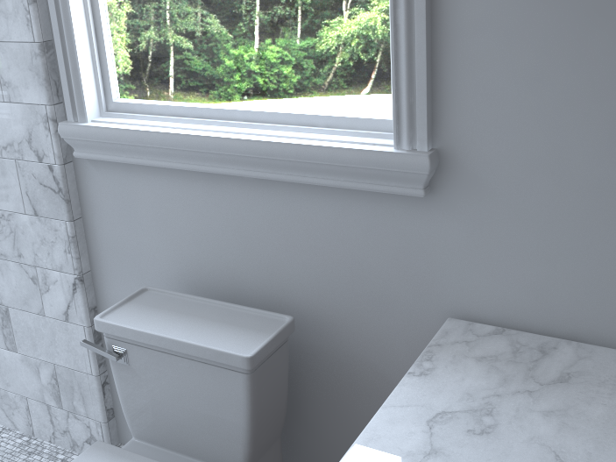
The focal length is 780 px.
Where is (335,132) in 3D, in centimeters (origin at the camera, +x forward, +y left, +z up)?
(169, -6, 21)

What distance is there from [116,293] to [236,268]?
0.45m

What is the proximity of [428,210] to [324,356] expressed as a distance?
1.60ft

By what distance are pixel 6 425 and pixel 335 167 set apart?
11.3 feet

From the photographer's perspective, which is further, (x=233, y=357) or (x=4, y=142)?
(x=4, y=142)

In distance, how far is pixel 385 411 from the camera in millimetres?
1368

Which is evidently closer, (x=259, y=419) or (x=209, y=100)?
(x=259, y=419)

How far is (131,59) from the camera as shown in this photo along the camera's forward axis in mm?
13518

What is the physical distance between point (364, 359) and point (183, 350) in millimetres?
423

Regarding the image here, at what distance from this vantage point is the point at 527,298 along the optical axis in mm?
1580

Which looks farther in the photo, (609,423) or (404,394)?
(404,394)

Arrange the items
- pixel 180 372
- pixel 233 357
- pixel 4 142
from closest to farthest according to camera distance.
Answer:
pixel 233 357 < pixel 180 372 < pixel 4 142

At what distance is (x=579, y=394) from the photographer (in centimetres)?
138

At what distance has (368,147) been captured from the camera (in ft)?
5.23

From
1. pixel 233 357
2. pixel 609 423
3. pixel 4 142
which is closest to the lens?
pixel 609 423

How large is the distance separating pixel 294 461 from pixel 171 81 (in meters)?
12.2

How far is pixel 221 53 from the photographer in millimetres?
13528

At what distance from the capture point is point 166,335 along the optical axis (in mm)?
1739

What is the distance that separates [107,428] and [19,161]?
8.48 ft

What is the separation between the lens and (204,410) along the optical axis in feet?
5.82

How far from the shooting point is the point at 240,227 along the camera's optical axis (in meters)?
1.88

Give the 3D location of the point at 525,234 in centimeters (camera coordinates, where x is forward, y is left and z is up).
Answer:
(153, -43, -1)

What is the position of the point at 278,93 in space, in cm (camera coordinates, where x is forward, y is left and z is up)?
(1363, 53, 243)
